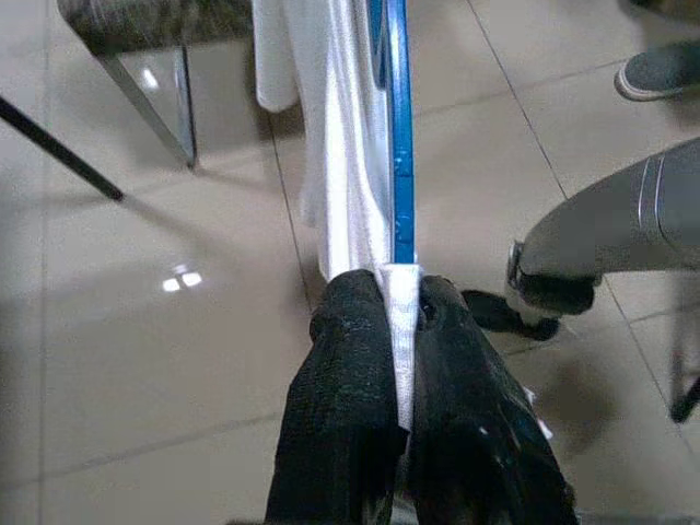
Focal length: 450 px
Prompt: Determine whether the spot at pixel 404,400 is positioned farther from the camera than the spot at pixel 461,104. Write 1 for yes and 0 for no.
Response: 0

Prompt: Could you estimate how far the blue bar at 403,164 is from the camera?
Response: ~0.083 metres.

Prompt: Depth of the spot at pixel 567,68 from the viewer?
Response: ~1.038 metres.

